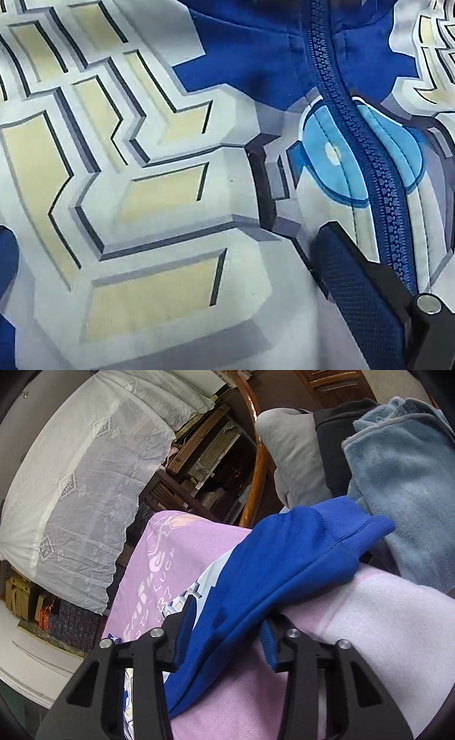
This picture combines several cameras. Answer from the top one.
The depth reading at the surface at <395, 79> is 16.4 centimeters.
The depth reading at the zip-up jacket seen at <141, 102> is 13.7 centimeters.
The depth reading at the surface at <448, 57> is 17.5 centimeters.
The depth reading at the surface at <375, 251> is 11.4 centimeters.
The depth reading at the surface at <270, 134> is 13.4 centimeters.
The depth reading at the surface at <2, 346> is 8.7 centimeters.
